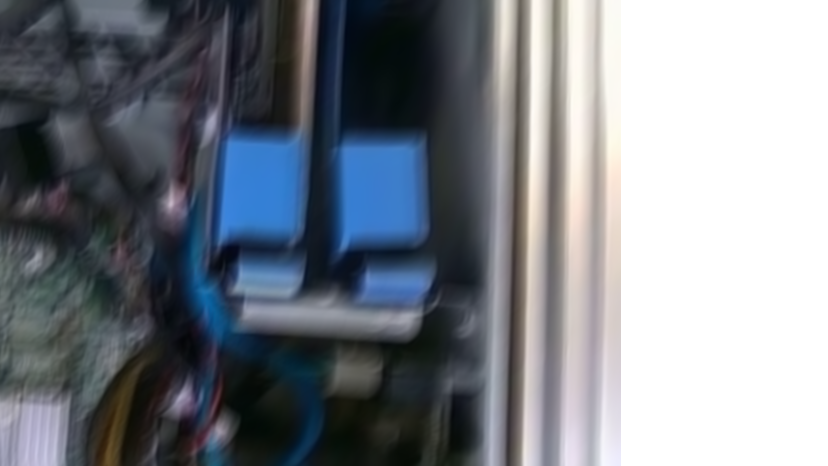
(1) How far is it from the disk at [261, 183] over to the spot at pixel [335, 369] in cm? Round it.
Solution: The disk at [261, 183] and the spot at pixel [335, 369] sit about 8 cm from each other.
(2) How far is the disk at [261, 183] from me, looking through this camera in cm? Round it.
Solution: The depth at the disk at [261, 183] is 19 cm.
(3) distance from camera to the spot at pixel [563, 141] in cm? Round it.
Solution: Looking through the camera, the spot at pixel [563, 141] is about 36 cm away.
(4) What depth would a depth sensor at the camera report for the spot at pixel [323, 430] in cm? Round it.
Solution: The distance from the camera to the spot at pixel [323, 430] comes out to 27 cm.
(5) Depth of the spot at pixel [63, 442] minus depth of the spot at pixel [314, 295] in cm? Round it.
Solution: Along the optical axis, the spot at pixel [63, 442] is offset behind the spot at pixel [314, 295] by 11 cm.
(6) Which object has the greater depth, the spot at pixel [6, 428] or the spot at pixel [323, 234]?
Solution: When the spot at pixel [6, 428] and the spot at pixel [323, 234] are compared by camera distance, the farther is the spot at pixel [6, 428].
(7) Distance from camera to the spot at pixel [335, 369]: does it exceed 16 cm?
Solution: Yep
